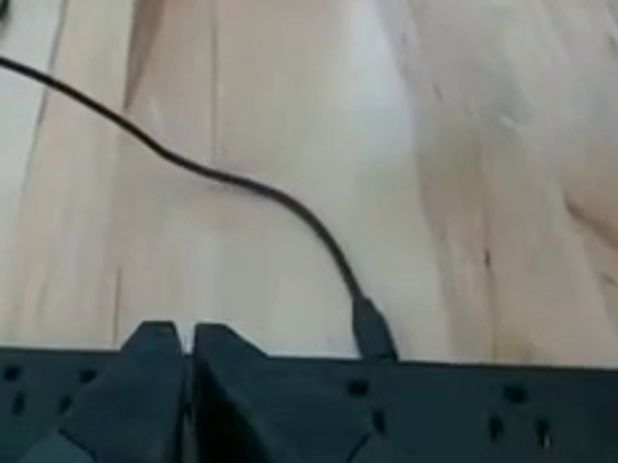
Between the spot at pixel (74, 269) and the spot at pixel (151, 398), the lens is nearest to the spot at pixel (151, 398).
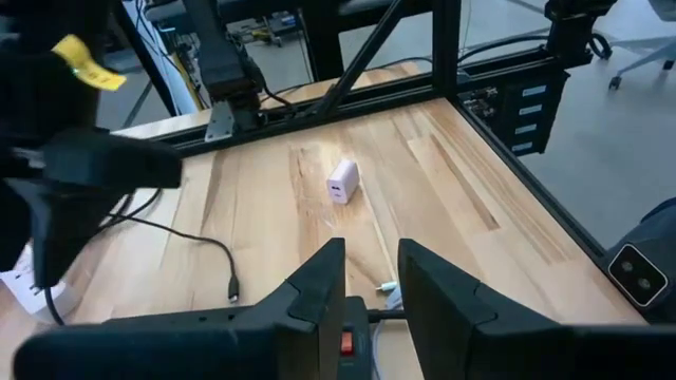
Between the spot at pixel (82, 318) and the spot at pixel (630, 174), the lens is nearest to the spot at pixel (82, 318).
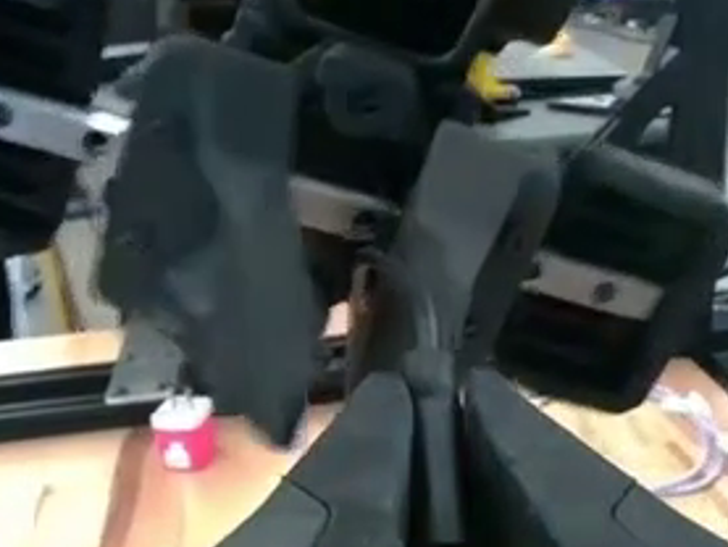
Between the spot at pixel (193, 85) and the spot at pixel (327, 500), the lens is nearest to the spot at pixel (327, 500).
